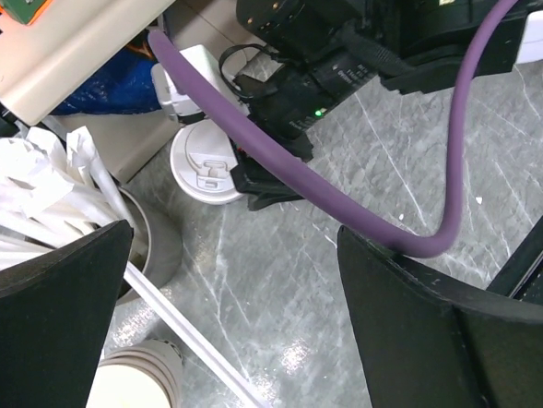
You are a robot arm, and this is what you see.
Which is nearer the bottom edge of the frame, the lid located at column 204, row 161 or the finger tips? the finger tips
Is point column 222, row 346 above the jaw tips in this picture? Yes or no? no
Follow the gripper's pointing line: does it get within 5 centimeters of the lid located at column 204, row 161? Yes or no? no
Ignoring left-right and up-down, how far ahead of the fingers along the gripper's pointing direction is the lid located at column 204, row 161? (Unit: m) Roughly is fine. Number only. 0.16
